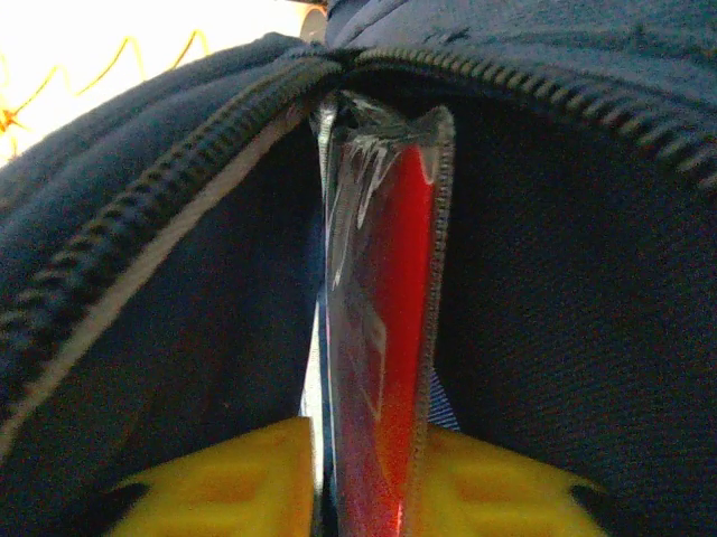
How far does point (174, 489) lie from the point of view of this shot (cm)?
about 6.4cm
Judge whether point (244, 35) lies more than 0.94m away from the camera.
no
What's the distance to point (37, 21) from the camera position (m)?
about 0.387m
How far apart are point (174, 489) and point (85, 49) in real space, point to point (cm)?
about 50.1cm
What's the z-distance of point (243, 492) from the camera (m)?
about 0.063m
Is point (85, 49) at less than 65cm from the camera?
yes
